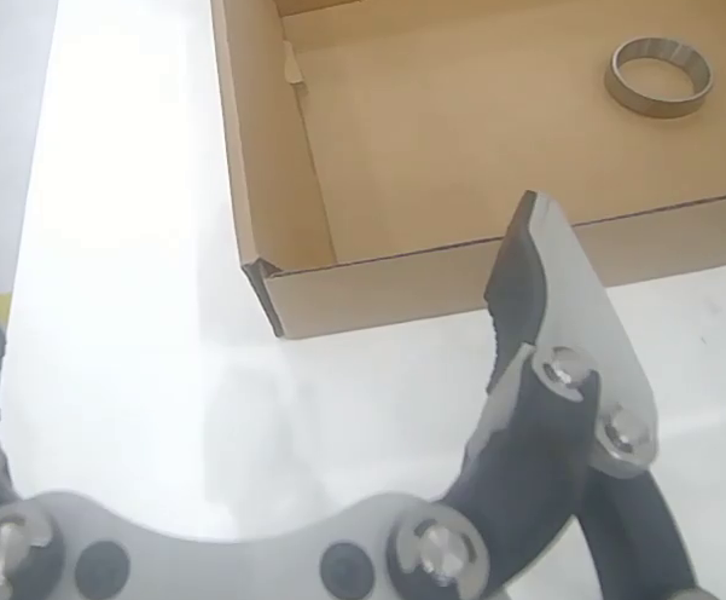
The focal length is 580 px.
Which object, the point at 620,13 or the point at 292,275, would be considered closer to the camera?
the point at 292,275

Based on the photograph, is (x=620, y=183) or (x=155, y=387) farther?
(x=620, y=183)

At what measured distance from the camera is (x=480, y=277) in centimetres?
23.0

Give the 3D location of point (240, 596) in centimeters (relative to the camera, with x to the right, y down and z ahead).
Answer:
(-1.2, 2.9, 6.3)

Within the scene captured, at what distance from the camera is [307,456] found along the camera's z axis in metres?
0.241

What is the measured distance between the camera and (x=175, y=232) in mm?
281

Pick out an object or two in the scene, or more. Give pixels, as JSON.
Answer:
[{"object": "metal ring", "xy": [661, 78]}]

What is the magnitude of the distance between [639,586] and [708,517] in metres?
0.174

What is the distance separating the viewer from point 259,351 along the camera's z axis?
0.257m

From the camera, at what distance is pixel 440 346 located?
25.7 centimetres

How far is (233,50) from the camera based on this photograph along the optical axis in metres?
0.237

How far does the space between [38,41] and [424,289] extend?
154.5 centimetres

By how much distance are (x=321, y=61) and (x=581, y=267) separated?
0.251 meters

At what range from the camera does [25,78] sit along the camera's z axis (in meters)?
1.261

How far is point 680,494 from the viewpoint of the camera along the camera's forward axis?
234 mm

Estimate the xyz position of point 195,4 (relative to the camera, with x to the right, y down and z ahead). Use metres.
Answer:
(-0.107, -0.195, 0.347)

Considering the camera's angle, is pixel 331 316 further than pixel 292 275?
Yes

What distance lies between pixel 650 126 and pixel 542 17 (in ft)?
0.283
